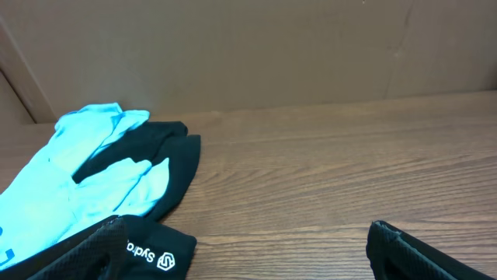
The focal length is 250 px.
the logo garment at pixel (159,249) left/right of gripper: left
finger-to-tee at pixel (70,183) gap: 40 cm
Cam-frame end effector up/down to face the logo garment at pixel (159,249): down
